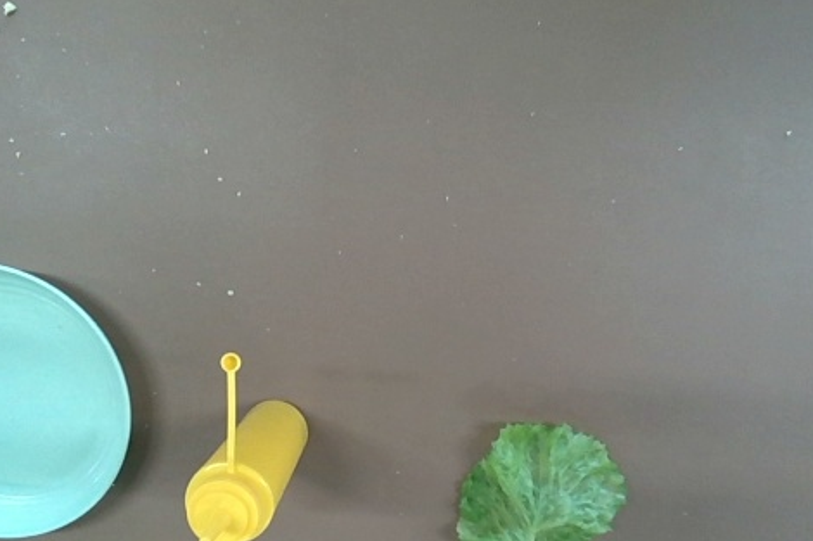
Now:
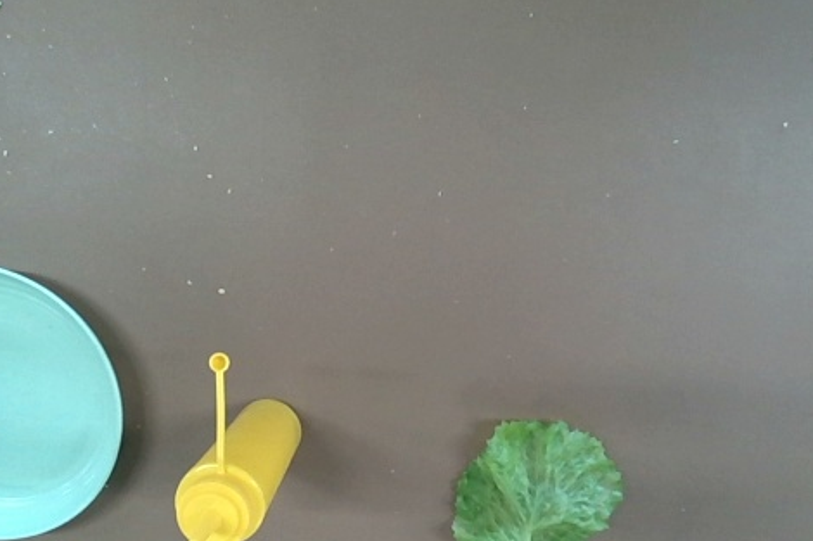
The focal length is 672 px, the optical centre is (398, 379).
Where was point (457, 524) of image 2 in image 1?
[461, 526]
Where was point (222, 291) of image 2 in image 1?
[231, 293]
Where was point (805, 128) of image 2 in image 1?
[808, 137]
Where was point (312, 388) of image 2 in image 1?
[319, 389]
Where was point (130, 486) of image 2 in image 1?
[137, 485]
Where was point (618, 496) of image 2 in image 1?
[621, 499]
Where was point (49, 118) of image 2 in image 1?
[62, 120]
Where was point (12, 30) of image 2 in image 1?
[27, 33]
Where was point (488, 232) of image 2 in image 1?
[495, 236]
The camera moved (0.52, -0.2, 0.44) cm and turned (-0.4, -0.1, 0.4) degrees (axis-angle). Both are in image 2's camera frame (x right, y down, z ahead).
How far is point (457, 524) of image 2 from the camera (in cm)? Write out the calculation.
In image 1: (461, 526)
Lens distortion: small
Corrected for the turn = (461, 526) rotated by (0.4, 0.1, -0.4) degrees = (463, 521)
Parallax in x = 463 − 457 = 6 px, too small to triangulate
Depth ≈ 49.5 cm
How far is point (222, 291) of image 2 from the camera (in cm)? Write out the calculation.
In image 1: (231, 293)
Lens distortion: small
Corrected for the turn = (231, 293) rotated by (0.4, 0.1, -0.4) degrees = (231, 289)
Parallax in x = 231 − 222 = 9 px, too small to triangulate
Depth ≈ 46.6 cm
